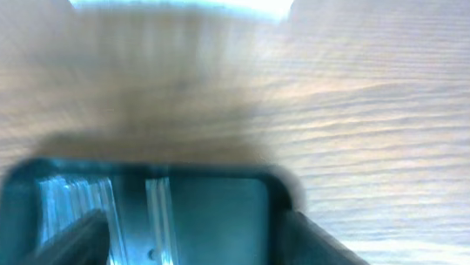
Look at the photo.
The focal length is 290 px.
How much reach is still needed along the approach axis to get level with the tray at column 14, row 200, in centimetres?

Estimated 5.9 centimetres.

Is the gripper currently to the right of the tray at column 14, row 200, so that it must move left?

yes

